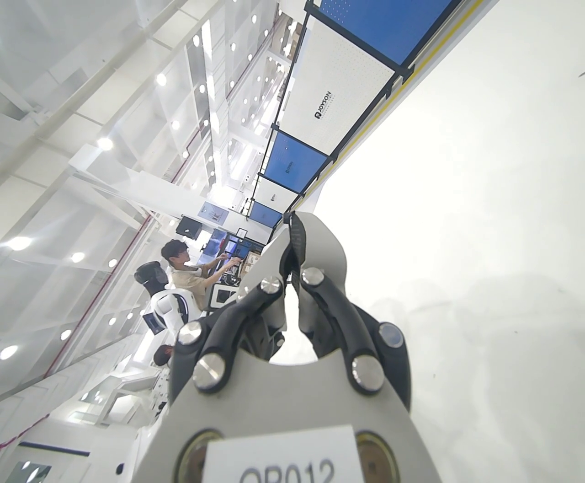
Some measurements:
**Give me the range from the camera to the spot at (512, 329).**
Approx. 12 centimetres

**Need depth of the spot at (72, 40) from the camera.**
Approx. 321 centimetres

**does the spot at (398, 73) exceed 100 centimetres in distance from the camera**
Yep

